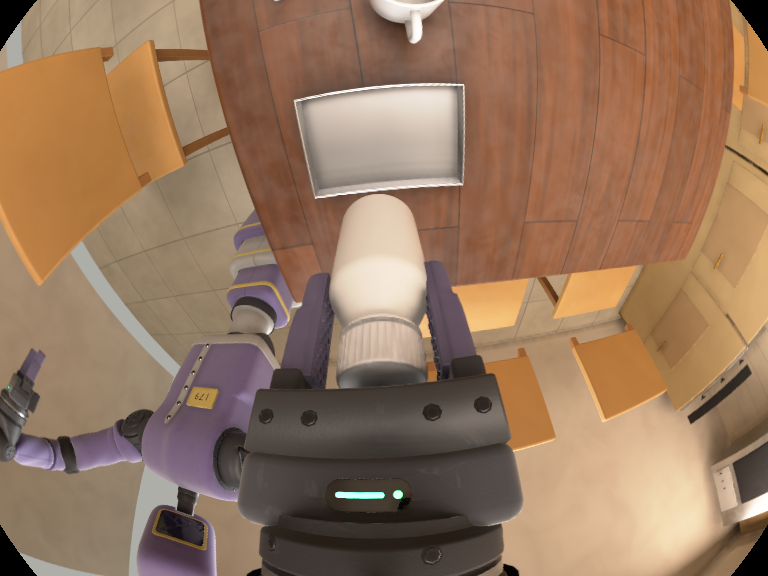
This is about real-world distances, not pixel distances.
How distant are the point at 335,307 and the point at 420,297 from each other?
0.116 ft

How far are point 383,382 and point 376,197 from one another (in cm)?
10.3

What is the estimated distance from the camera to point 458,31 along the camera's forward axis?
0.240 meters

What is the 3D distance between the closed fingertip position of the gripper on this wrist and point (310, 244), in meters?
0.374

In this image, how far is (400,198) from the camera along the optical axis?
0.420 metres

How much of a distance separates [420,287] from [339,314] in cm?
3.5

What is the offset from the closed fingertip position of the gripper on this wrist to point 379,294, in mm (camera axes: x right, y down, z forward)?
(2, 6, -31)

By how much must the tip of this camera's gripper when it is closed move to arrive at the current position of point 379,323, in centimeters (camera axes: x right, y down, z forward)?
(0.2, 1.6, -4.0)

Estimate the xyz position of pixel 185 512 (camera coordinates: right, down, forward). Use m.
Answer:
(-0.313, 0.354, 0.239)

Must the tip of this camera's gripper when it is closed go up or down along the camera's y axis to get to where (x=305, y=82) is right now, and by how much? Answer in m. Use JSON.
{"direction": "up", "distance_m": 0.279}

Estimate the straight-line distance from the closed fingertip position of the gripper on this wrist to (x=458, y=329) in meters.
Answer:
0.052

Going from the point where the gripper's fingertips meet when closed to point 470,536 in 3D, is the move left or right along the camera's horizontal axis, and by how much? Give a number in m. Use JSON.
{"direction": "right", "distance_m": 0.020}

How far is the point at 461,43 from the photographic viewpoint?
252 millimetres

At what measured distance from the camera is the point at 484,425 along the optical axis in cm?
5.6

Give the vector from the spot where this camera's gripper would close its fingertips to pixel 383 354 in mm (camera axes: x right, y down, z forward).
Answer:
(3, 24, -49)

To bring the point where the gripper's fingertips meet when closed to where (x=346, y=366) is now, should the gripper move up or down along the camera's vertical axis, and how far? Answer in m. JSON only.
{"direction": "down", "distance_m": 0.028}

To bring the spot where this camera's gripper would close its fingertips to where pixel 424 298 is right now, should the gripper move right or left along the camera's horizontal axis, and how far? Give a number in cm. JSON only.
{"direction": "right", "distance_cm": 2.0}

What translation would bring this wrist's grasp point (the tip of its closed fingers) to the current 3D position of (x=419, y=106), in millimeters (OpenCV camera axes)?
(52, -245, 184)

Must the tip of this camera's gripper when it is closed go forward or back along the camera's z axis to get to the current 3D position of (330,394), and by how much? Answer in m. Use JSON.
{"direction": "back", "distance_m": 0.062}

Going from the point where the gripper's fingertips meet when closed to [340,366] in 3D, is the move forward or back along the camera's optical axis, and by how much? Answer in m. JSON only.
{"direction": "back", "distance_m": 0.045}
